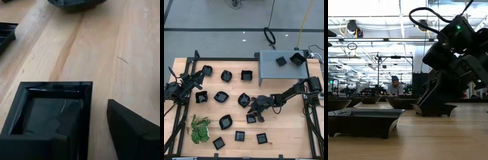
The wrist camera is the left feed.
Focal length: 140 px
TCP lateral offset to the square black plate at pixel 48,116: 0.033 metres left
